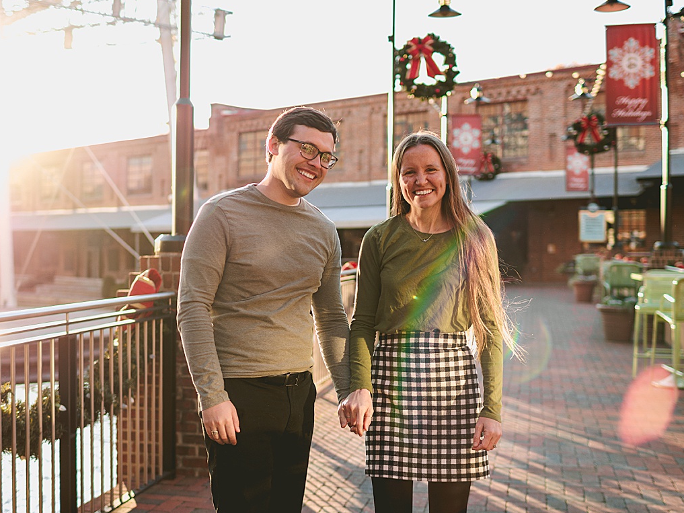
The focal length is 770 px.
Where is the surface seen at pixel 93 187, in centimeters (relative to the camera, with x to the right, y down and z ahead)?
(-1356, -374, 4113)

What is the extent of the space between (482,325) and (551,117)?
29.8 m

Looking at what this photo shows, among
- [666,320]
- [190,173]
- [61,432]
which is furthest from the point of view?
[666,320]

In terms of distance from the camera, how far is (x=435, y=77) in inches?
473

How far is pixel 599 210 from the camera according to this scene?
25546mm

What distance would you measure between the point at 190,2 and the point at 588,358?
27.2 feet

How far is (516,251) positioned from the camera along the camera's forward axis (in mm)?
31732

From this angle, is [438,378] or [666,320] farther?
[666,320]

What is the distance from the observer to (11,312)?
306 centimetres

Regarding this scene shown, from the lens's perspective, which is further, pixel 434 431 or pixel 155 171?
pixel 155 171

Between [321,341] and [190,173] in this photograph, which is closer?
[321,341]

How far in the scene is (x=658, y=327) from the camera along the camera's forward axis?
46.2ft

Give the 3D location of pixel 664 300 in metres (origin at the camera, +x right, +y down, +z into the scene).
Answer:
(3.87, 0.54, 9.51)

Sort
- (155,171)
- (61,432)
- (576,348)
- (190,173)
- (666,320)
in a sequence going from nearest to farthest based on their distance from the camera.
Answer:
(61,432), (190,173), (666,320), (576,348), (155,171)

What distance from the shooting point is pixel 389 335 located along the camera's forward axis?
2736 millimetres

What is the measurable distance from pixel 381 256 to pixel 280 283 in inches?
17.0

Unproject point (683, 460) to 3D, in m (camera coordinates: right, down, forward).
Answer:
(2.51, 1.51, 5.80)

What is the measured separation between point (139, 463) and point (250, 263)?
286 centimetres

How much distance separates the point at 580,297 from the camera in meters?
21.9

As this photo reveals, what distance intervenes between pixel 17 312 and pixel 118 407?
1.23 metres

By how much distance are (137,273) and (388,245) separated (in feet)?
10.9

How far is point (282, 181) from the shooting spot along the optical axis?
2.49m

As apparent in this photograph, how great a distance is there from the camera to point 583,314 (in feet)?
60.3
